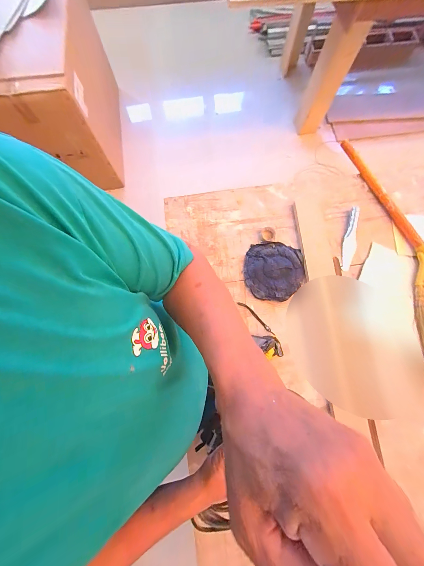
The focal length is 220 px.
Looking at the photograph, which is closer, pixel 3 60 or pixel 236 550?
pixel 236 550

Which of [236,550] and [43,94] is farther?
[43,94]

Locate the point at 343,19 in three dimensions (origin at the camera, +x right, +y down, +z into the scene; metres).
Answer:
(0.690, -1.376, 1.140)

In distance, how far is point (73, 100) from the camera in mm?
1013

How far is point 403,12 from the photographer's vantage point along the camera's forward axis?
1.088 meters

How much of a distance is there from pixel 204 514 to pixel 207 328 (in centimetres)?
43.1

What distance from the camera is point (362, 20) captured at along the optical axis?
1.115m

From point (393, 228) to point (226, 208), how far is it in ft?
1.684

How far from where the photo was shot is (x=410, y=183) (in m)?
0.695

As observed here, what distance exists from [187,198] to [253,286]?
34.5 cm

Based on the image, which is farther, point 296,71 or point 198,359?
point 296,71

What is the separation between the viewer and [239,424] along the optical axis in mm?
146

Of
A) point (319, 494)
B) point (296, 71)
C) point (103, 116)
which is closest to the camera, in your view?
point (319, 494)

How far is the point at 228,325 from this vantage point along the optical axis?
22.7 centimetres

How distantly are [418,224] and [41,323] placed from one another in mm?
927

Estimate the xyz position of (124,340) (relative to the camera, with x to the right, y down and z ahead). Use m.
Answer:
(-0.076, 0.050, 0.189)

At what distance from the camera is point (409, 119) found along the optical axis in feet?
5.666

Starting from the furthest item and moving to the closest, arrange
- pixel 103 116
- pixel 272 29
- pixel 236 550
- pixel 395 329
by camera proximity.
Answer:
1. pixel 272 29
2. pixel 103 116
3. pixel 395 329
4. pixel 236 550

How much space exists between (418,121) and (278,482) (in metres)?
2.654

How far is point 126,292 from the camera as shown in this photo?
19.7 cm

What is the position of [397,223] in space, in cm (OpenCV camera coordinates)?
(56.7, -18.3, 66.6)

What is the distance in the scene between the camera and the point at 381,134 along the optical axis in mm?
1755

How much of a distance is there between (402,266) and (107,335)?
2.584ft
